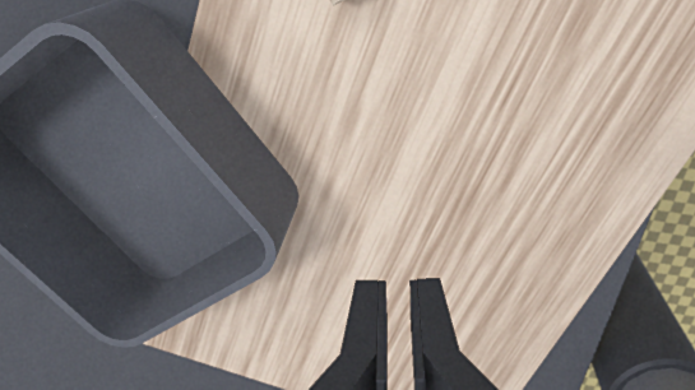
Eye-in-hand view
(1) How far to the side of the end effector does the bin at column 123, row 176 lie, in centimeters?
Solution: Best guess: 20.6 centimeters to the left.
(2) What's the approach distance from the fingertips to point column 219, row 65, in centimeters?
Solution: Around 26.9 centimeters to go.
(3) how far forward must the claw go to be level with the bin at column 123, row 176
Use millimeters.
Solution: The bin at column 123, row 176: 269 millimeters.
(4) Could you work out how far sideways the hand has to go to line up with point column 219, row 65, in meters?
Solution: From here, 0.119 meters to the left.
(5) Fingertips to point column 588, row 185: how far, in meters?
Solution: About 0.312 meters.
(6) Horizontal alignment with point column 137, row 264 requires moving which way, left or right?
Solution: For point column 137, row 264, it's left.
